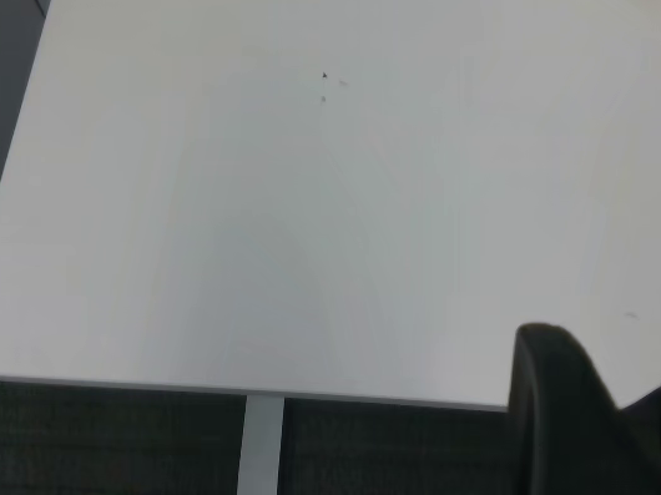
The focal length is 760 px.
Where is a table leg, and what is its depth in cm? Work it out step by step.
Pixel: (258, 475)
Opposite edges: (242, 444), (279, 447)
Apparent size = sqrt((279 - 242)^2 + (447 - 444)^2) = 37 px
True size: about 6.0 cm
Depth = focal length * true size / apparent size = 760 * 6.0 / 37 = 123.2 cm
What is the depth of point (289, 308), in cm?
47.9
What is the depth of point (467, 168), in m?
0.52
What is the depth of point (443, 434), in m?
1.28
